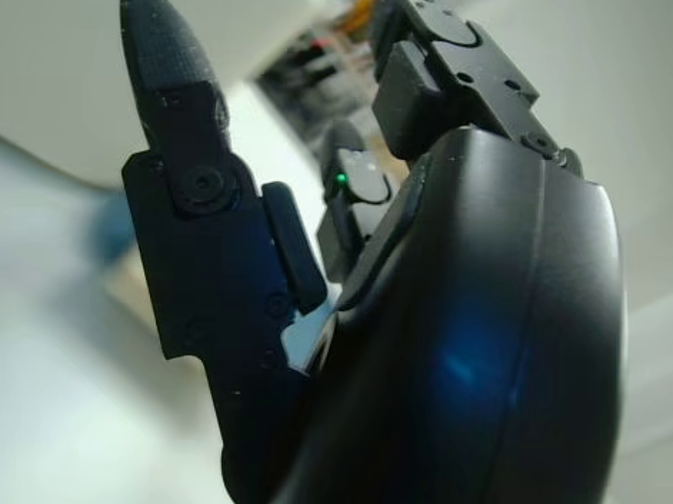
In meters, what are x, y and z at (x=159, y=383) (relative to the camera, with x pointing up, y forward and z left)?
(-0.065, 0.214, 0.088)

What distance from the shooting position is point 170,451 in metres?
0.202

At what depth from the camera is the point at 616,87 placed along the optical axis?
308.1cm

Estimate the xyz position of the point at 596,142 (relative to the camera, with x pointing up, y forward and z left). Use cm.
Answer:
(81.6, 320.3, -191.9)

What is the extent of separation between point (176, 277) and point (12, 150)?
191 millimetres

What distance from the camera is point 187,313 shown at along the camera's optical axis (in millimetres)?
72

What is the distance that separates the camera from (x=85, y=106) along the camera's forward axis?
194 mm

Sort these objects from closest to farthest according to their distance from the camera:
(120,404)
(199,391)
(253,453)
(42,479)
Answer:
(253,453)
(42,479)
(120,404)
(199,391)

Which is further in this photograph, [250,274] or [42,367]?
[42,367]

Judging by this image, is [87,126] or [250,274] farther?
[87,126]

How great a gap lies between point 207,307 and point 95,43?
166mm

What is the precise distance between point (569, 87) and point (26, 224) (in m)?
3.782

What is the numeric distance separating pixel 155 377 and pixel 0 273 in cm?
8.4

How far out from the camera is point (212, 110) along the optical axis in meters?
0.077

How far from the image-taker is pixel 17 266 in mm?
174

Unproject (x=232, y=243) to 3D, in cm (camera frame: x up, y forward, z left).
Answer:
(0.2, 7.4, 1.8)

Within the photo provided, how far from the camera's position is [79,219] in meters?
0.217

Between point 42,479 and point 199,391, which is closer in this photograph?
point 42,479

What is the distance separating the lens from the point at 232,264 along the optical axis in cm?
7.3

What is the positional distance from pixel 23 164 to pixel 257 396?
20.3 centimetres

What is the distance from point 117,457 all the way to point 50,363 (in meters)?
0.047

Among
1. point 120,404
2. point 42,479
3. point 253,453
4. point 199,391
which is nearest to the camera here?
point 253,453

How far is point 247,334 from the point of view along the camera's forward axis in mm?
72
